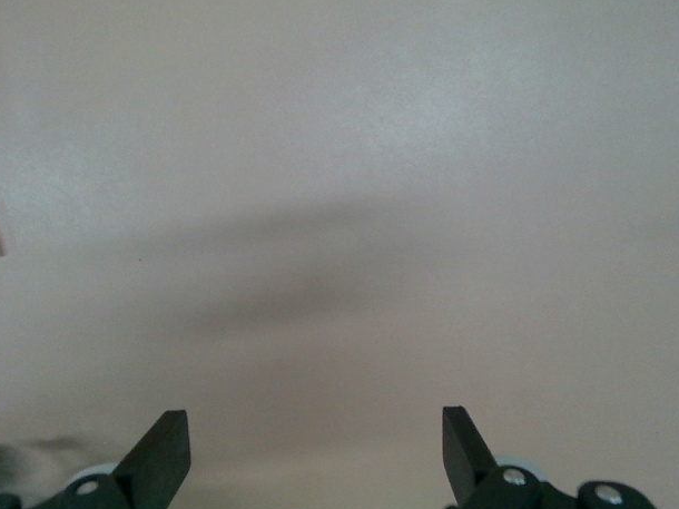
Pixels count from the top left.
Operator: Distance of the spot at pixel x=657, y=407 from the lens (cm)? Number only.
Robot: 55
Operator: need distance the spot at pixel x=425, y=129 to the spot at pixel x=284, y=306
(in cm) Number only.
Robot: 28
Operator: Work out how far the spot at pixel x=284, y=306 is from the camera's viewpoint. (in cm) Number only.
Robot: 55
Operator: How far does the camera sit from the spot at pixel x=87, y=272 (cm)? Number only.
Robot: 56
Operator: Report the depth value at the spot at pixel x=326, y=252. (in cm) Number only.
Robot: 53
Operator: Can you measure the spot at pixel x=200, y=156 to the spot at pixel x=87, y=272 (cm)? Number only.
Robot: 22
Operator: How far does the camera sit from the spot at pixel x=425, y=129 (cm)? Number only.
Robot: 49
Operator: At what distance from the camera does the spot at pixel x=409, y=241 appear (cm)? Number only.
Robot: 52
